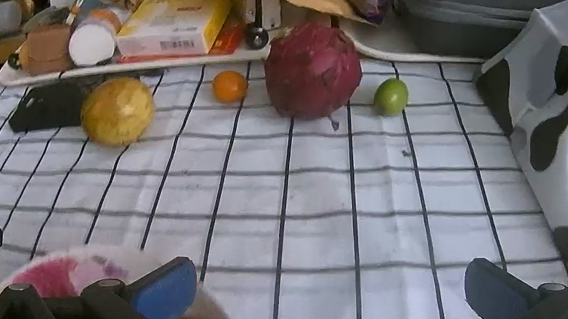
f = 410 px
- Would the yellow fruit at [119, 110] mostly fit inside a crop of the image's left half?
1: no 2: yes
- 2
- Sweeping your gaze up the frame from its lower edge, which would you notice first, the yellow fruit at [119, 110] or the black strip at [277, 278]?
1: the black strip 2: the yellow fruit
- 1
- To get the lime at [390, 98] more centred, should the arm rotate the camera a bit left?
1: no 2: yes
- 1
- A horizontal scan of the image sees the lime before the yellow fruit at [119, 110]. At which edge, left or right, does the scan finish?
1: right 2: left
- 2
